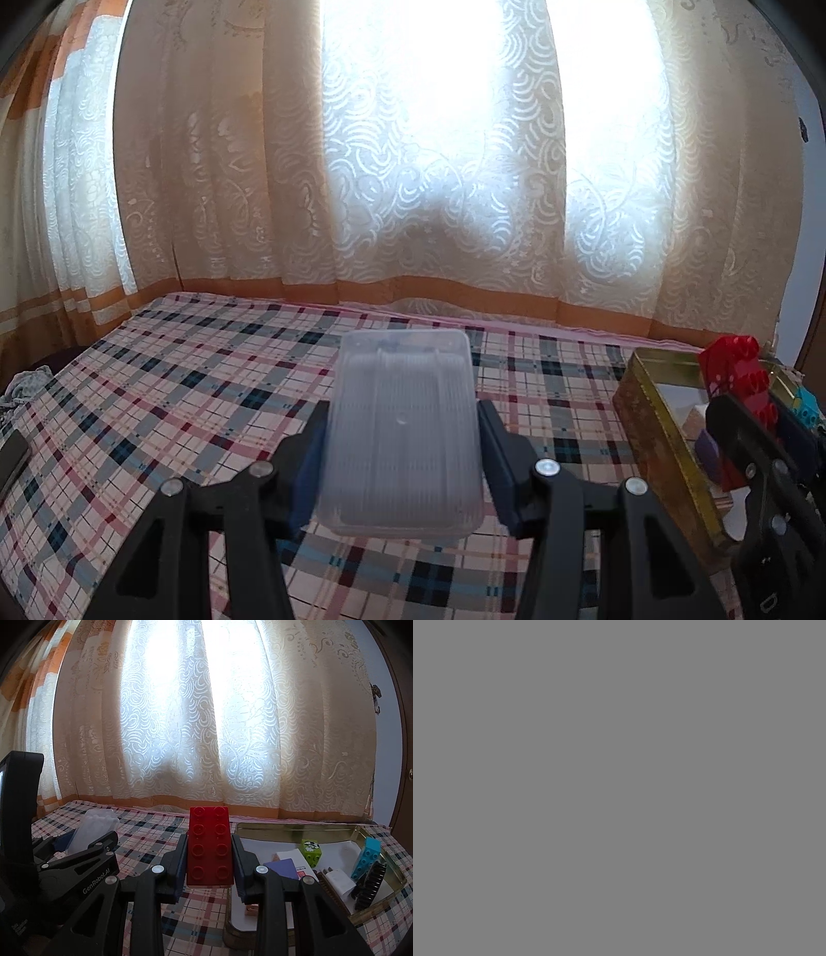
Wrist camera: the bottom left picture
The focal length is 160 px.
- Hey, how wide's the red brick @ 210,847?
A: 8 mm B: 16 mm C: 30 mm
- C
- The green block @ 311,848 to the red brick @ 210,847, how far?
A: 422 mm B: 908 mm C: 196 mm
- C
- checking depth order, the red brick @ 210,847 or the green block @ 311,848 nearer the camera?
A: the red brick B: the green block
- A
